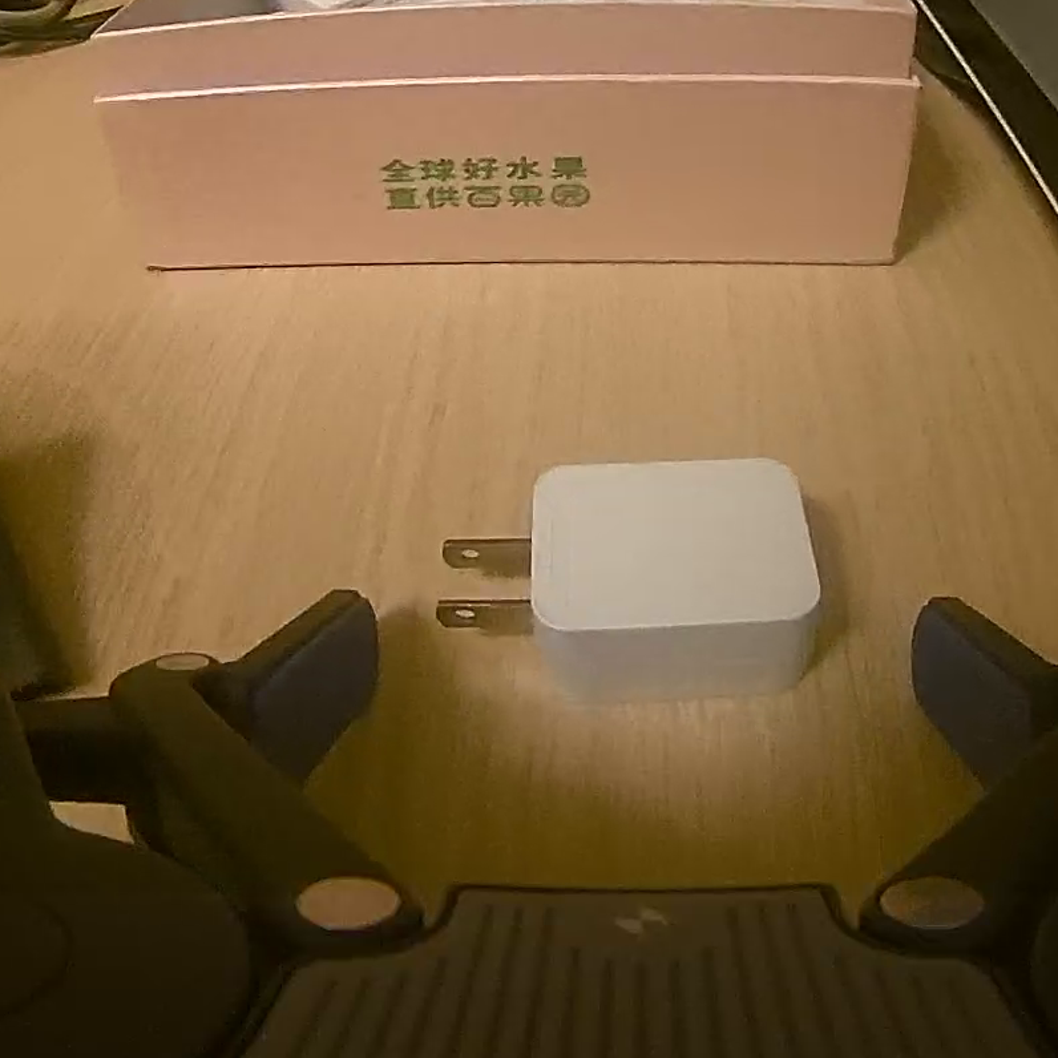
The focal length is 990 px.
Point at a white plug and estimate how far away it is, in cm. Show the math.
Location: (677, 580)
Endpoints: (629, 464), (638, 699)
Apparent size = √((638 - 629)² + (699 - 464)²) = 235 px
Real size ≈ 3.7 cm
Depth = focal length · real size / apparent size = 990 · 3.7 / 235 = 15.6 cm
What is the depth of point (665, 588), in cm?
14.2
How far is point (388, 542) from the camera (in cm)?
17.7
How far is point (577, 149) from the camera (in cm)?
21.7
